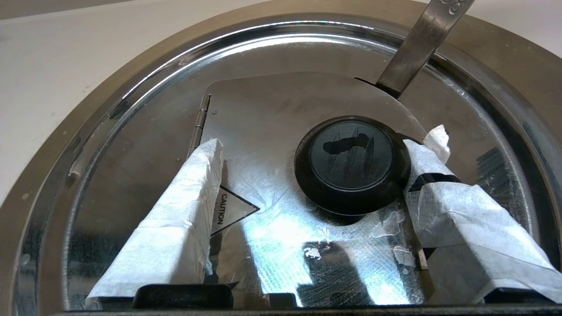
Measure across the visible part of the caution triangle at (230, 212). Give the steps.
Physical span ≈ 1.7 cm
Edges: (219, 232), (240, 196)
Apparent span = √((240 - 219)² + (232 - 196)²) = 42 px
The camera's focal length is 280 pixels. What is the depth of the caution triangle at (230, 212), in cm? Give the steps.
Distance from the camera = focal length × physical span / apparent span = 280 × 1.7 / 42 = 11.3 cm
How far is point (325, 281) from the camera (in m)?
0.102
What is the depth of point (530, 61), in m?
0.148
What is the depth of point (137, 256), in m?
0.069
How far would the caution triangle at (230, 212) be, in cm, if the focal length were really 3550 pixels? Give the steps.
Distance from the camera = focal length × physical span / apparent span = 3550 × 1.7 / 42 = 143.7 cm
